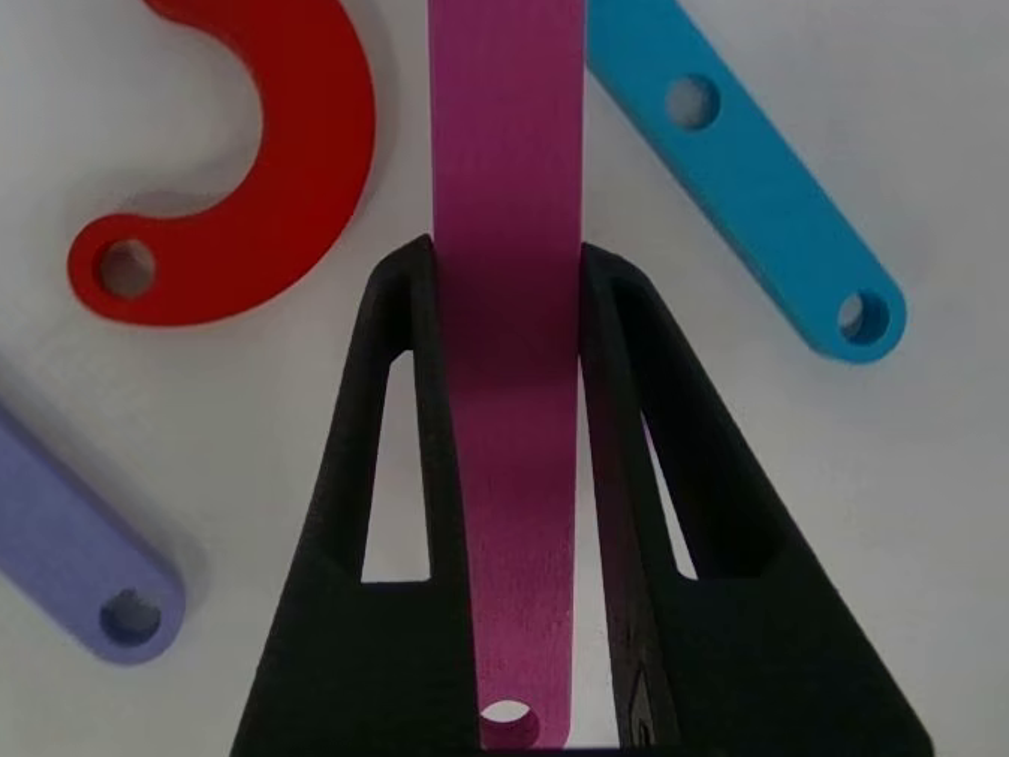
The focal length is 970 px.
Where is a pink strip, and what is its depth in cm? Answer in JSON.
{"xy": [505, 157], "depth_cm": 11.9}
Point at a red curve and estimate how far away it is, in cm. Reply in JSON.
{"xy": [316, 124], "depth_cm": 15.9}
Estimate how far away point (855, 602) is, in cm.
18.6
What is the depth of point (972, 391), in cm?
18.6
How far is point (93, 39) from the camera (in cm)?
16.0
